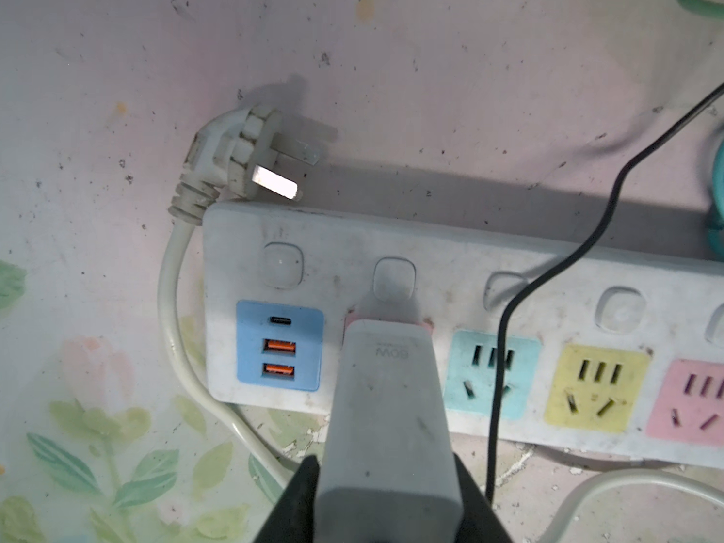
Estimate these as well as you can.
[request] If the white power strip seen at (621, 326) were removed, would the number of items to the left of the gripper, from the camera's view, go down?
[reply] no
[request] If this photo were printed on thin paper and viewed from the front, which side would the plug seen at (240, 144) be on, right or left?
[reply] left
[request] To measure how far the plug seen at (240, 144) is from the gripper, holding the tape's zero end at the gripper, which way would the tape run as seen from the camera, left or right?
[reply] left
